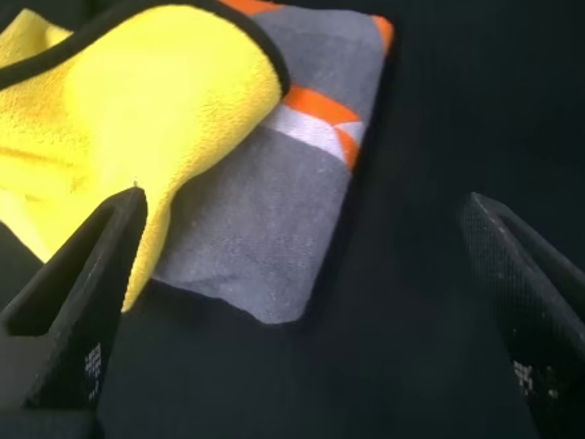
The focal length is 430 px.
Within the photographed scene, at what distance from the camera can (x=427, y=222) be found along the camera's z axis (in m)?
0.298

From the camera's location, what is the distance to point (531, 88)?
30.9 centimetres

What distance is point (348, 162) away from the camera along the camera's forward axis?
264mm

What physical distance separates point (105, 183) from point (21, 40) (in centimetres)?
9.7

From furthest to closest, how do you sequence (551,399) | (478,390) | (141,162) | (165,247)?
1. (478,390)
2. (165,247)
3. (141,162)
4. (551,399)

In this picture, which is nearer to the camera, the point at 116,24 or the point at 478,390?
the point at 116,24

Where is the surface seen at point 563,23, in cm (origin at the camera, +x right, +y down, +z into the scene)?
(19.2, -14.0, 31.5)

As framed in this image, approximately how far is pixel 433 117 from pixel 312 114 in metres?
0.099

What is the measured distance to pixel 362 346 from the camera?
0.949 feet

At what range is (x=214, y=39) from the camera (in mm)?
214

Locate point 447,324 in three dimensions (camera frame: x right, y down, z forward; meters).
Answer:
(0.103, 0.070, 0.291)

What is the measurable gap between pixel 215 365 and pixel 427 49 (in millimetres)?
264

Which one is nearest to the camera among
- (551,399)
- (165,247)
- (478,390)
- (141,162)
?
(551,399)

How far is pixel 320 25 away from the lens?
0.911 ft

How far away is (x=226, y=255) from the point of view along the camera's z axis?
0.241 meters

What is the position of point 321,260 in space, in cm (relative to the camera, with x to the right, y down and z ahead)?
(1.8, 2.5, 26.5)

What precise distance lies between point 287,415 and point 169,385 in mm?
82

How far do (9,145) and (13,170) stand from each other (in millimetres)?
13

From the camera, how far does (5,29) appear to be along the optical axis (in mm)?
225

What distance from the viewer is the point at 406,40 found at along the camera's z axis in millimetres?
309

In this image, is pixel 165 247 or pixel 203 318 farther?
pixel 203 318

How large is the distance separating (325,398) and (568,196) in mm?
214

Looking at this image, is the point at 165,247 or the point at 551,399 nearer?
the point at 551,399
